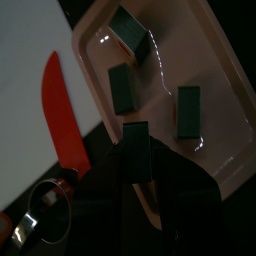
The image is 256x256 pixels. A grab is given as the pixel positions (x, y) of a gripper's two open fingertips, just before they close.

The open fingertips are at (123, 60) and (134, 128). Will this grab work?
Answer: Yes

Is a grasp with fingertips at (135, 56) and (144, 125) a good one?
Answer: No

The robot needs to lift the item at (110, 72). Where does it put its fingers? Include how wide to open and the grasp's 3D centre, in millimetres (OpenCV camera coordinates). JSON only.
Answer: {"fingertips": [[108, 100], [145, 89]], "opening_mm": 42, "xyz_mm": [-3, -28, 175]}

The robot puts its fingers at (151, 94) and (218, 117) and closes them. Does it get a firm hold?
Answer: Yes

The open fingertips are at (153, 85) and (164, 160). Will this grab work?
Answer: No

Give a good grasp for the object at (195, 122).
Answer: [[162, 114], [203, 114]]

